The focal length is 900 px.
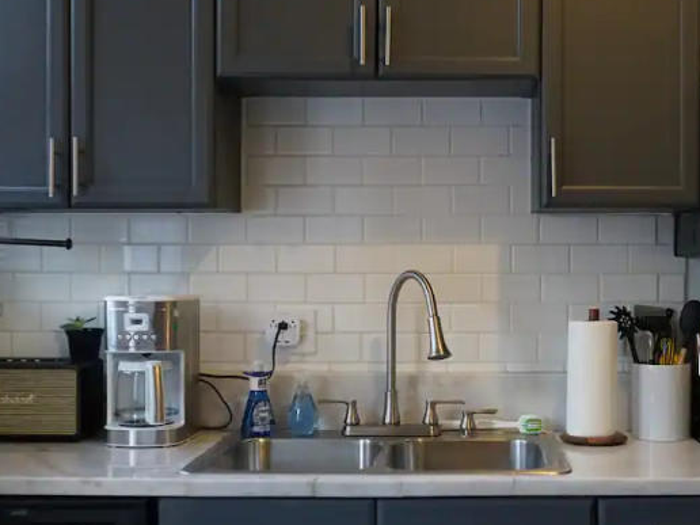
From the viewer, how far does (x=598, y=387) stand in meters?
2.31

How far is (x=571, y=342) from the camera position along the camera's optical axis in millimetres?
2355

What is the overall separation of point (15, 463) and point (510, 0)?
5.39ft

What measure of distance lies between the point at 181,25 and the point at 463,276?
1.02 metres

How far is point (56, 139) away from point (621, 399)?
1.68 metres

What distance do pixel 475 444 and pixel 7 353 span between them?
4.57 ft

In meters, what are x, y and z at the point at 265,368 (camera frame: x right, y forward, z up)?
(-0.24, 2.62, -0.30)

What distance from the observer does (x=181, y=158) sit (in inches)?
93.1

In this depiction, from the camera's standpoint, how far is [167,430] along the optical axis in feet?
7.85

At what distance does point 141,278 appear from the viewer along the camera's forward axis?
2722 millimetres

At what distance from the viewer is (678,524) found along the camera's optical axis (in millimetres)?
1896

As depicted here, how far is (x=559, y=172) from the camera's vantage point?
222 cm

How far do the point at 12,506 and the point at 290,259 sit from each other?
98 cm

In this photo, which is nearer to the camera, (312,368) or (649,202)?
(649,202)

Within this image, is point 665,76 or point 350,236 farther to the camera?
point 350,236

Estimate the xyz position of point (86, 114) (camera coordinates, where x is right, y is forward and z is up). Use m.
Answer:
(-0.66, 2.39, 0.37)

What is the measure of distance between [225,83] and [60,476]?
1.05m

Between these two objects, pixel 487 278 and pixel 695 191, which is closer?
pixel 695 191

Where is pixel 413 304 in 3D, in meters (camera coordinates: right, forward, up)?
(0.18, 2.60, -0.12)

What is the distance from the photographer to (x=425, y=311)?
259cm

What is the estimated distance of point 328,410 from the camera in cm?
262
